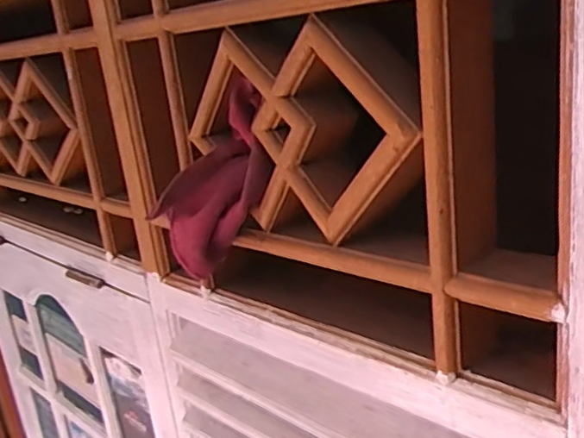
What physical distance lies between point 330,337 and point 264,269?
0.591 feet

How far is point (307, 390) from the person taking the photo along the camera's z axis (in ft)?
1.74

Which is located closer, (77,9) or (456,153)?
(456,153)

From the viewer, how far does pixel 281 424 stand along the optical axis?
0.56 m

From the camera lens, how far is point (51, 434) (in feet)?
3.84

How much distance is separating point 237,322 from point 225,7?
10.34 inches

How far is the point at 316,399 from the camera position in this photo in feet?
1.71

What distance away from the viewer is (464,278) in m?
0.36

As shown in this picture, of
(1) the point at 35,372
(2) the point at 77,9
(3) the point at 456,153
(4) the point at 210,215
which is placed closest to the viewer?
(3) the point at 456,153

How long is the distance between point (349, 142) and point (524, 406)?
8.48 inches

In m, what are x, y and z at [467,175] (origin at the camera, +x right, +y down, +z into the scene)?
(0.104, -0.026, 0.361)

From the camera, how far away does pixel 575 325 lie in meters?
0.32

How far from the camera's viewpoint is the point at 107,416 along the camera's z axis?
91.1cm

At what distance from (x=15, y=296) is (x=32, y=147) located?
334 millimetres

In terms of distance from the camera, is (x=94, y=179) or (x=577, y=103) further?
(x=94, y=179)

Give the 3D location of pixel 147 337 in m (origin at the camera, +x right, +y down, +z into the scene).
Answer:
(-0.168, 0.138, 0.712)

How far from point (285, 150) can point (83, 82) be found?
1.154ft

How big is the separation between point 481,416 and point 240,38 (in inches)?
12.50

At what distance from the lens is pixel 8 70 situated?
0.84 meters

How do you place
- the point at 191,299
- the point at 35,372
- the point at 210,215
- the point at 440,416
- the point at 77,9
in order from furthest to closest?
the point at 35,372 → the point at 77,9 → the point at 191,299 → the point at 210,215 → the point at 440,416

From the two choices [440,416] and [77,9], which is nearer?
[440,416]

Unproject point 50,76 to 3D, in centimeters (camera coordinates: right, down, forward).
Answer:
(-30.0, -17.7, 75.8)

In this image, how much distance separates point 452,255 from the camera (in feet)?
1.20
